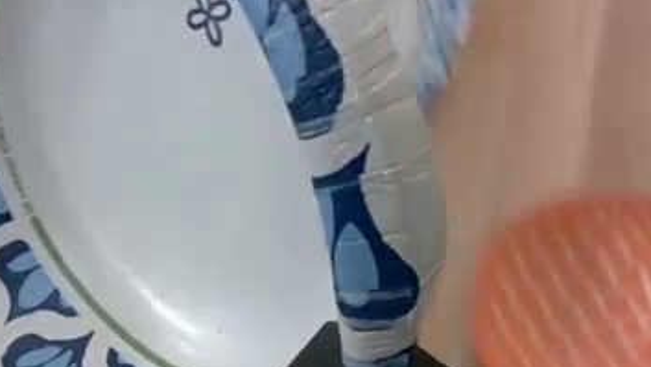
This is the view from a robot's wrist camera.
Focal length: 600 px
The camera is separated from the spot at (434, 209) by 7.9 cm.
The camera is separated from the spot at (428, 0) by 37.5 cm.
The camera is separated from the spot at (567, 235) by 30.7 cm.
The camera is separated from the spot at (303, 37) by 7.4 cm.
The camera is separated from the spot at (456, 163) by 37.2 cm.
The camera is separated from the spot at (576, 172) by 36.0 cm.
